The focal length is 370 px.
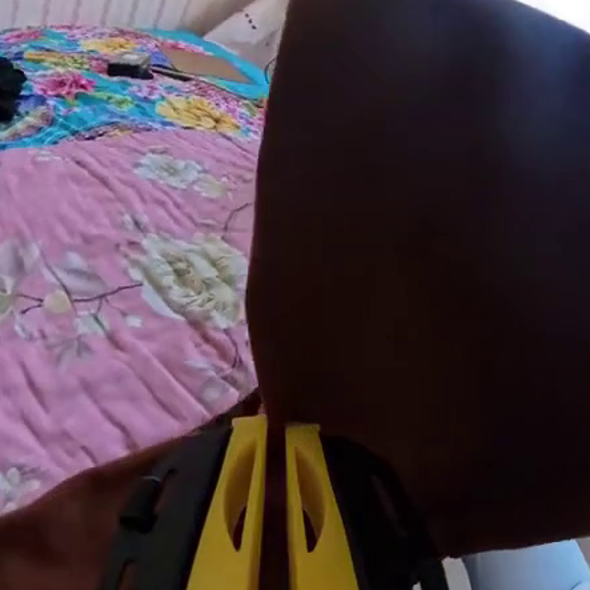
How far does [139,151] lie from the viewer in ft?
2.507

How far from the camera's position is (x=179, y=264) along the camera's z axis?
22.96 inches

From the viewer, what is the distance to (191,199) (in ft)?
2.322

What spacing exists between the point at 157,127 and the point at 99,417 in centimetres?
77.3

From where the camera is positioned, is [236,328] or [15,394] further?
[236,328]

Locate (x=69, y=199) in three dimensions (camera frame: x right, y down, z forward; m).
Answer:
(-0.368, -0.184, 0.573)

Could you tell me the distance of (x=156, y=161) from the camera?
753 mm

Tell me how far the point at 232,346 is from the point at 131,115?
2.443 ft

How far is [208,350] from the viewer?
1.613 feet

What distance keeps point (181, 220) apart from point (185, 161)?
22.1 centimetres

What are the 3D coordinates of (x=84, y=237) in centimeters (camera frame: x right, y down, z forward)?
(-31.5, -10.5, 53.1)

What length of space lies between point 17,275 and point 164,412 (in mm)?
287

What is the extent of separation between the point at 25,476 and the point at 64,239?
362 mm

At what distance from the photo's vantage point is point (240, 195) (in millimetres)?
790

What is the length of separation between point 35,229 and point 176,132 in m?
0.503

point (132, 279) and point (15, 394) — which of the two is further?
point (132, 279)

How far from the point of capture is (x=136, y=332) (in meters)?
0.465

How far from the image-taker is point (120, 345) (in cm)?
43.9

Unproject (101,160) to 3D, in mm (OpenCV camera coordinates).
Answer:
(-369, -288, 686)

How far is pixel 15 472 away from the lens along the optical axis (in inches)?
10.58
